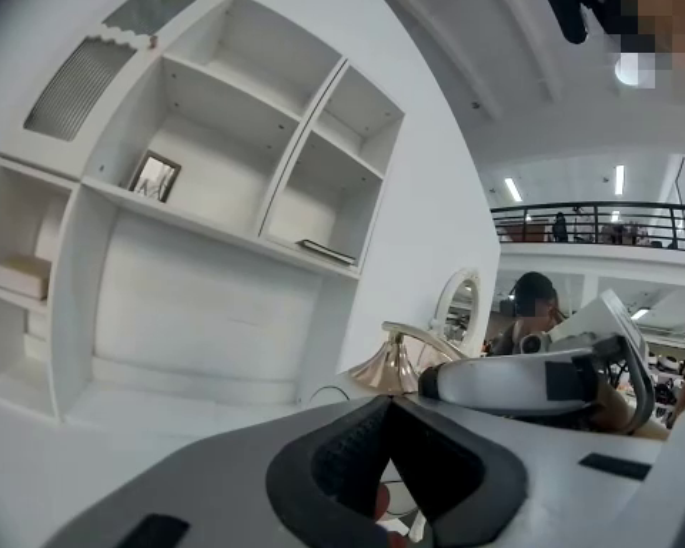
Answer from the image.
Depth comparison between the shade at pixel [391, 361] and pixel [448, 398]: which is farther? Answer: the shade at pixel [391, 361]
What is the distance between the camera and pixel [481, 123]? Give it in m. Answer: 3.635 m
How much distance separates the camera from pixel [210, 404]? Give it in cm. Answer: 61.3 cm
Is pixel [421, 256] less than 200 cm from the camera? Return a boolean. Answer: true
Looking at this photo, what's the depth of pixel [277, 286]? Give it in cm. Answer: 73.9 cm
